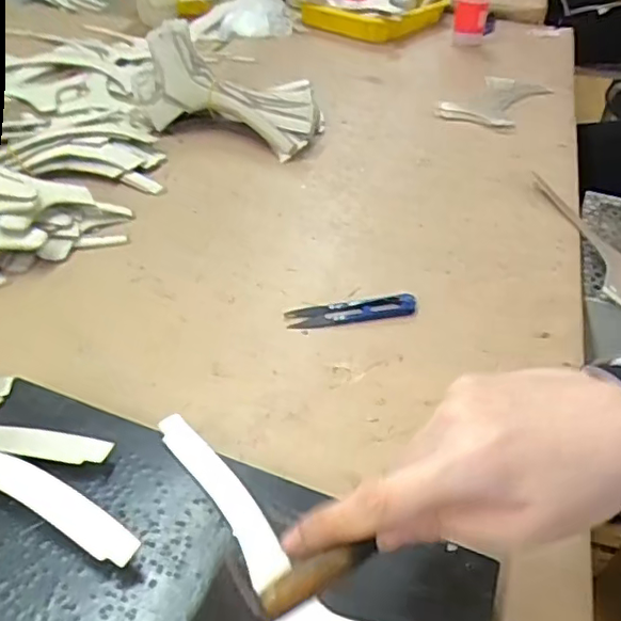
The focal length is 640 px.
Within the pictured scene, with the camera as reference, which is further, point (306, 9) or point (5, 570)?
point (306, 9)

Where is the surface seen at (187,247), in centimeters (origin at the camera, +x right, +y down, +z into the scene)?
(-10.7, -5.5, 55.1)

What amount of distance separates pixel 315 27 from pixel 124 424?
2.996ft

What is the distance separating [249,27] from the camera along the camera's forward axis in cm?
103.7

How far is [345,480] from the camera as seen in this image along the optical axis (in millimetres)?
379

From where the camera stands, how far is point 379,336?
18.73 inches

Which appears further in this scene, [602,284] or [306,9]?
[306,9]

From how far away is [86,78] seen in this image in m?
0.843

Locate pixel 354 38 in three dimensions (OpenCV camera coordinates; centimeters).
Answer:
(7.4, -45.6, 107.1)

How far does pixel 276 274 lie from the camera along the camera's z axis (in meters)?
0.529

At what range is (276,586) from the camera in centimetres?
24.3

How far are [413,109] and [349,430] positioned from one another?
57.0 centimetres

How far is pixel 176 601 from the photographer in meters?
0.294

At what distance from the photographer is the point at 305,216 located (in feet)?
1.995

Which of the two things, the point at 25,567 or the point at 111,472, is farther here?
the point at 111,472

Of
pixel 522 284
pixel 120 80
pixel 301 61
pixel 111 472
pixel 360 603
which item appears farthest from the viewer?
pixel 301 61

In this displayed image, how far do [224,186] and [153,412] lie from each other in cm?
30.3

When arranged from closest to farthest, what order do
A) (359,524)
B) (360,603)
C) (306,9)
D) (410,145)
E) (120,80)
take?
(359,524), (360,603), (410,145), (120,80), (306,9)

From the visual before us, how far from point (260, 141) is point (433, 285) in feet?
0.984

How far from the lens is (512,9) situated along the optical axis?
3.963ft

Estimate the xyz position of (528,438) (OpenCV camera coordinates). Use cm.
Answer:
(8.4, 4.9, 24.7)

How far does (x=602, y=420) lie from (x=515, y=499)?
1.99 inches

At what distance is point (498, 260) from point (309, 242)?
168 millimetres
